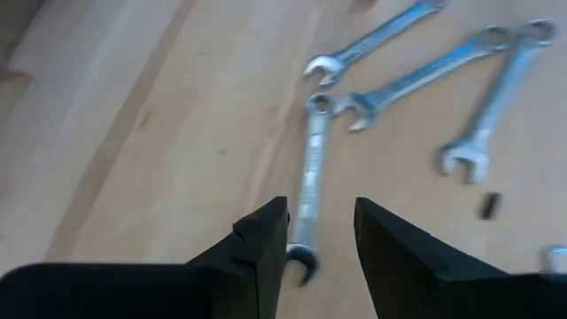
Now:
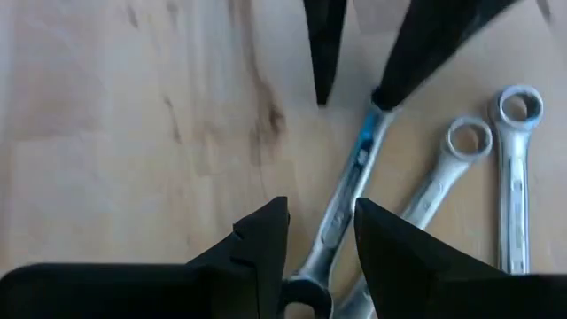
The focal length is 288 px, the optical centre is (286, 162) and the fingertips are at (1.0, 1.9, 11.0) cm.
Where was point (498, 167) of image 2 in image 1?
[506, 64]
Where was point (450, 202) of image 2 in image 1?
[456, 76]
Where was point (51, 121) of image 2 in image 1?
out of view
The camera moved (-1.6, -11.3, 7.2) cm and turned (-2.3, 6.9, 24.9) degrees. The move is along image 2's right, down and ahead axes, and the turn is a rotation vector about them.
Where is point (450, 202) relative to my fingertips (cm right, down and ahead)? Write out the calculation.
Same point in image 1: (456, 76)
Lens distortion: small
With the camera's turn undone = (456, 76) rotated by (2.3, -6.9, -24.9) degrees = (364, 14)
Disparity in y = 14 - 202 = -188 px
Pixels from centre = 14 - 162 = -148 px
Depth = (focal length · move down - pixels from centre · move ahead) / disparity = (288 · (-11.3) - (-148) · 7.2) / (-188) = (-3254.4 - (-1065.6)) / (-188) = -2188.8 / (-188) = 11.6 cm
Right of the camera = (x - centre x) · depth / focal length = (450 - 286) · 11.6 / 288 = 6.6 cm
Down from the camera = (y - centre y) · depth / focal length = (202 - 162) · 11.6 / 288 = 1.6 cm
Offset = (right, down, depth) - fingertips = (6.6, 1.6, 11.6) - (1.0, 1.9, 11.0) = (5.6, -0.3, 0.6) cm
Is that point where the fingertips would close? no
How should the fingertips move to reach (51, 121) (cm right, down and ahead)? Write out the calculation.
Same point in image 1: out of view, so can't triangulate
Depth by eye ≈ 14.2 cm
Right of the camera = (x - centre x) · depth / focal length = (51 - 286) · 14.2 / 288 = -11.6 cm
Down from the camera = (y - centre y) · depth / focal length = (121 - 162) · 14.2 / 288 = -2.0 cm
Offset = (right, down, depth) - fingertips = (-11.6, -2.0, 14.2) - (1.0, 1.9, 11.0) = (-12.6, -3.9, 3.2) cm
Is that point where the fingertips would close? no
